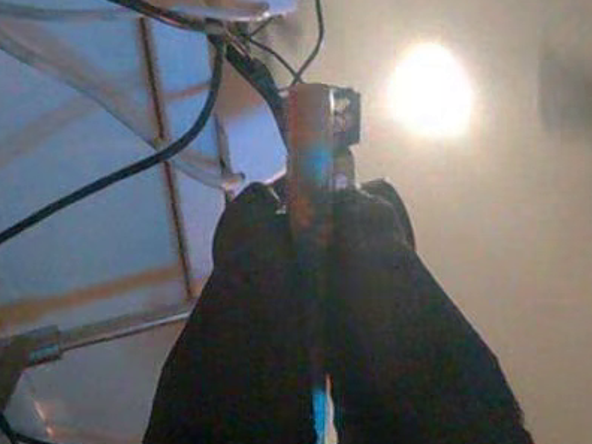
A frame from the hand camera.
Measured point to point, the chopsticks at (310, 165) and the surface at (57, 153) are 35.9 centimetres apart.
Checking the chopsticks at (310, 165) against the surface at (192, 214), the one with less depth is the chopsticks at (310, 165).
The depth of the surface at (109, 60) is 37.4 centimetres.
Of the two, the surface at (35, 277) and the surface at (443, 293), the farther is the surface at (35, 277).
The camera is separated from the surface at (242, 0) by 36.9 centimetres.
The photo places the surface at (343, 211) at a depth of 9.0 centimetres.
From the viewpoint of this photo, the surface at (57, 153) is 40.6 centimetres away.
